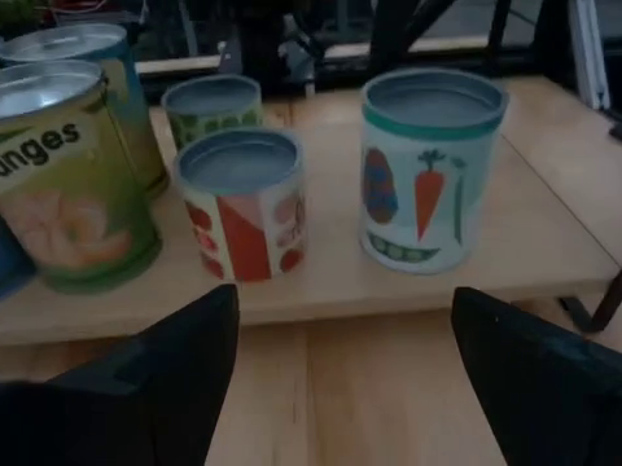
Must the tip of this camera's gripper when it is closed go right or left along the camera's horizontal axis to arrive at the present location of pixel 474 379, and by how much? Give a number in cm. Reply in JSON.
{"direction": "right", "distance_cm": 2.6}

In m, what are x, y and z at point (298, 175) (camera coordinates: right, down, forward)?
(-0.006, -0.028, 0.204)

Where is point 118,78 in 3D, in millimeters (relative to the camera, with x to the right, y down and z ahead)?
(-110, -88, 240)

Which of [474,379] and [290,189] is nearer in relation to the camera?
[474,379]

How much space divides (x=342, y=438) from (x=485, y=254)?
0.402 ft

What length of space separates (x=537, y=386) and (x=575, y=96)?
0.532 m

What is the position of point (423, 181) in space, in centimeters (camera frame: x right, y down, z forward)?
(4.9, -2.2, 18.4)

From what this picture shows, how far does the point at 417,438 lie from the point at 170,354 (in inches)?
6.74

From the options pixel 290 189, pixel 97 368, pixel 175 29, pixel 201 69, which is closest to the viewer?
pixel 97 368

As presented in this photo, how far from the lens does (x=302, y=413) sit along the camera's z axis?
213 mm

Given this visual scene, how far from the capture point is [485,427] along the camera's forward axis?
20.2 cm

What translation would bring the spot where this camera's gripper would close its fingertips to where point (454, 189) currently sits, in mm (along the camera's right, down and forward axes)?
(53, -40, 78)

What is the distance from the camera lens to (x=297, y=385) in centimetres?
22.5

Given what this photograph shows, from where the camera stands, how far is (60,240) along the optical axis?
19.9cm

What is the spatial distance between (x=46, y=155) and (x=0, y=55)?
103 millimetres

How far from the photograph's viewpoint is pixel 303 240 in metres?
0.233

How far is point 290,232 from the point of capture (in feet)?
0.709

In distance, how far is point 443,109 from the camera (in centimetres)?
19.9

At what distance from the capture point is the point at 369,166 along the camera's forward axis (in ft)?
0.651

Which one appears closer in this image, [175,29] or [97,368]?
[97,368]

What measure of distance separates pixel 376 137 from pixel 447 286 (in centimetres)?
8.6

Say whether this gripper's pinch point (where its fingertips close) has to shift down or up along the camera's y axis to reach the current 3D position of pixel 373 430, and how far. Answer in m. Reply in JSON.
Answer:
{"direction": "down", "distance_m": 0.077}

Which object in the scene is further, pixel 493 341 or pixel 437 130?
pixel 437 130

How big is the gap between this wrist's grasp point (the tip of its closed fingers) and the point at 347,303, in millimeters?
106

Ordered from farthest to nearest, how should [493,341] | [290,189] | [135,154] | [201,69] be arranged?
[201,69], [135,154], [290,189], [493,341]

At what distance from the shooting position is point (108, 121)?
0.193 meters
